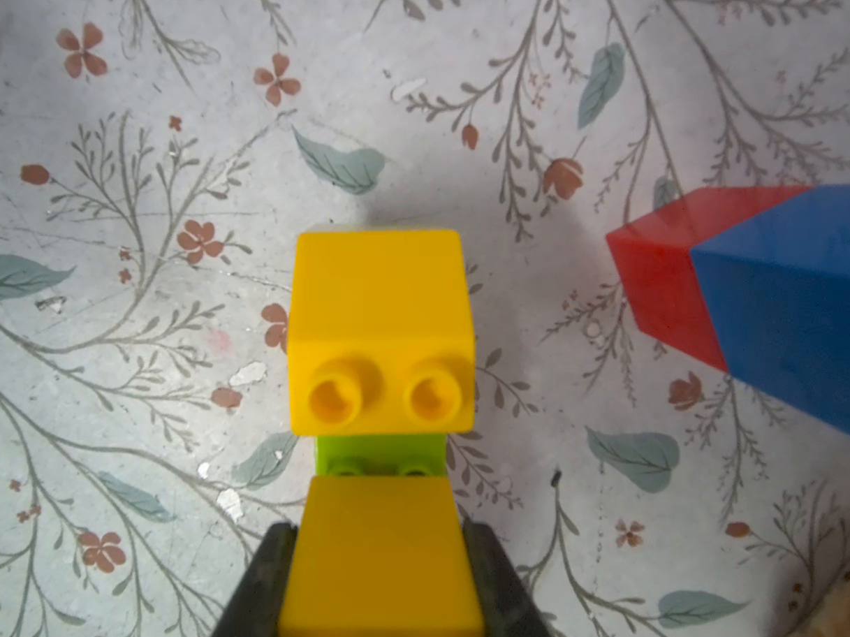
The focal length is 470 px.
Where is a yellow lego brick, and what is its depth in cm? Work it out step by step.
Pixel: (383, 617)
Edges: (285, 595), (476, 595)
Size in pixels = 476 − 285 = 191 px
Actual size ≈ 3.1 cm
Depth = focal length × actual size ÷ size in pixels = 470 × 3.1 ÷ 191 = 7.6 cm
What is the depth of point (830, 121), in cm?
14.1
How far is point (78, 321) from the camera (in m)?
0.145
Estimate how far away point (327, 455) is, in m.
0.104
